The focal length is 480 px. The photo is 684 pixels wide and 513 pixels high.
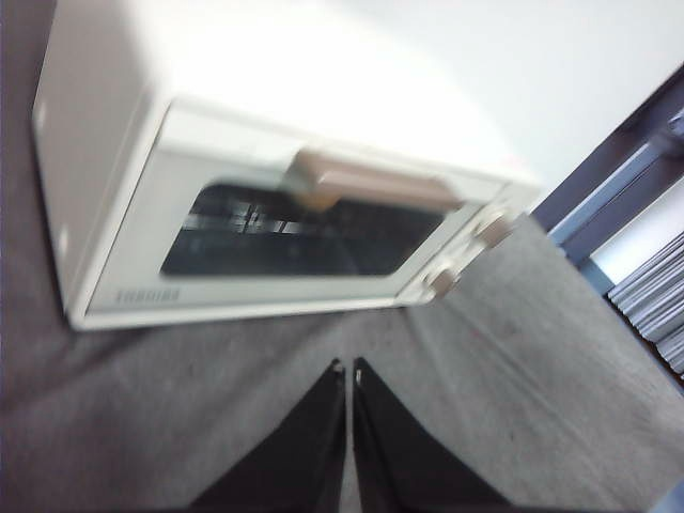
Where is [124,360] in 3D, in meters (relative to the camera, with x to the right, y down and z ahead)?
(-0.158, 0.073, 0.342)

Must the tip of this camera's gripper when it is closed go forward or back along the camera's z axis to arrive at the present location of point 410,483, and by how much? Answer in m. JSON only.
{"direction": "back", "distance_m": 0.054}

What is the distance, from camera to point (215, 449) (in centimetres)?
33.3

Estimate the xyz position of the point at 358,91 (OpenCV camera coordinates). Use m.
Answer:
(0.006, -0.115, 0.336)

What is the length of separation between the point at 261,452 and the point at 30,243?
36.7cm

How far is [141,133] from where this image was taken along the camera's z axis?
0.227 m

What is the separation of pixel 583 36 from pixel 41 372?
4.141 ft

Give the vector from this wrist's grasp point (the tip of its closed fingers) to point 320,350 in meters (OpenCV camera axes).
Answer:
(-0.029, 0.057, 0.327)

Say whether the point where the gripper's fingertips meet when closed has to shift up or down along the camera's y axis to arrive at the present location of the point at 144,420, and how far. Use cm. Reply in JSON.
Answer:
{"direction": "down", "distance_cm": 7.8}

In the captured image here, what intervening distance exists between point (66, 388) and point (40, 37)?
43.9 cm

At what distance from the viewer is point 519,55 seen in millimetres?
1091

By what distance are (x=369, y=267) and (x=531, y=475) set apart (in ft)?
0.905

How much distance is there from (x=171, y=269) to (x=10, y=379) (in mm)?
114

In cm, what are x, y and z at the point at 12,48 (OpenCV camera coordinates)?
(-35.3, -21.8, 50.5)

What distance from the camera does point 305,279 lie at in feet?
1.302

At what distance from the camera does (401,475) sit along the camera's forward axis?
72 mm

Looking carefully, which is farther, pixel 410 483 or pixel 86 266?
pixel 86 266

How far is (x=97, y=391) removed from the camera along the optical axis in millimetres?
318

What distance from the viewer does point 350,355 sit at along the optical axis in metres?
0.467

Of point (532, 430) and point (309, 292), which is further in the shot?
point (532, 430)

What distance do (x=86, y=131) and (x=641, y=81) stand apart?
156.7 cm

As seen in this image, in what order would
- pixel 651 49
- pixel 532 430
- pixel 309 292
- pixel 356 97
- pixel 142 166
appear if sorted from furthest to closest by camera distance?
pixel 651 49
pixel 532 430
pixel 309 292
pixel 356 97
pixel 142 166

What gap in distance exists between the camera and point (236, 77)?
0.822 feet

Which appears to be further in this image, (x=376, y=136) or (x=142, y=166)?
(x=376, y=136)

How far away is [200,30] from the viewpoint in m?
0.261

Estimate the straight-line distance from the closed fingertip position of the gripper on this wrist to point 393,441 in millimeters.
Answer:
43

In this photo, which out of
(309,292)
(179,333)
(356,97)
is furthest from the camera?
(309,292)
